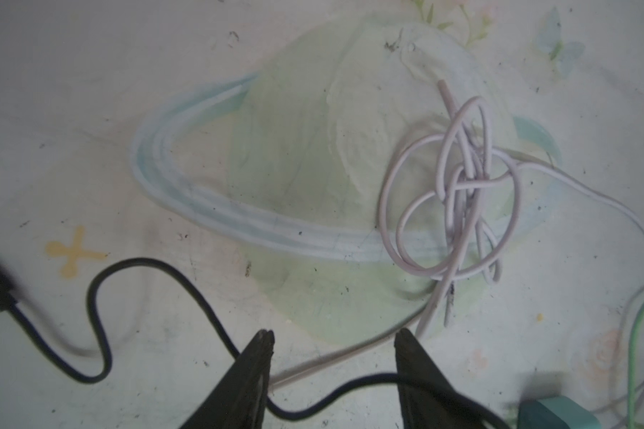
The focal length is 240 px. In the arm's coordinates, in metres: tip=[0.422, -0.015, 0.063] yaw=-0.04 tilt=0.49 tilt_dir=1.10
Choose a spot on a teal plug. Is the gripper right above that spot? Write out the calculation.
Teal plug: at (556, 413)
Spot straight below the gripper: (313, 297)
Offset right in the picture ≈ 0.173 m
Offset up in the picture ≈ -0.090 m
Picture right, in the arm's axes = (cos(yaw), sin(yaw)) = (cos(-0.04), sin(-0.04)) = (0.999, -0.040)
Picture up, in the arm's axes = (-sin(yaw), cos(yaw)) = (0.040, 0.999)
Move = offset right × picture right + offset up × picture up = 0.173 × (0.999, -0.040) + (-0.090) × (0.040, 0.999) = (0.169, -0.097) m
New position = tip + move = (0.422, -0.015) + (0.169, -0.097) = (0.591, -0.112) m
Distance to move = √(0.169² + (-0.097)²) = 0.195 m
Lined up (within 0.02 m)? 0.195 ≥ 0.02, so no
